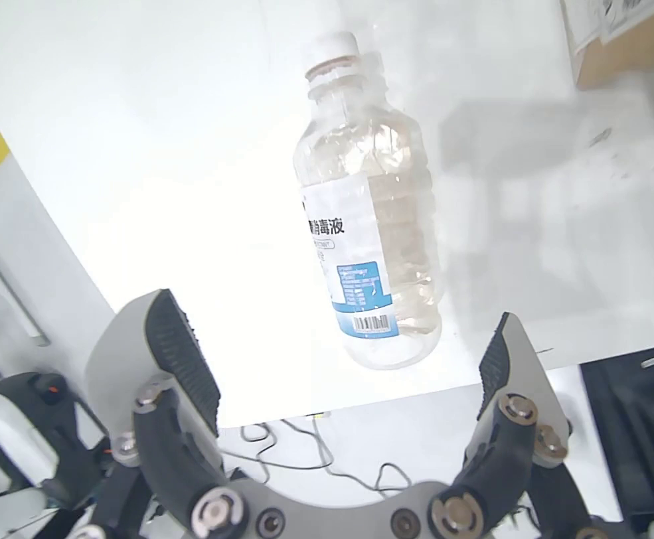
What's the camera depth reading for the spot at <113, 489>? 2.8 in
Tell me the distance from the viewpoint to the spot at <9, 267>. 54.2 in
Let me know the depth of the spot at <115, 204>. 11.6 in
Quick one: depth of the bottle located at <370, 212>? 6.3 in
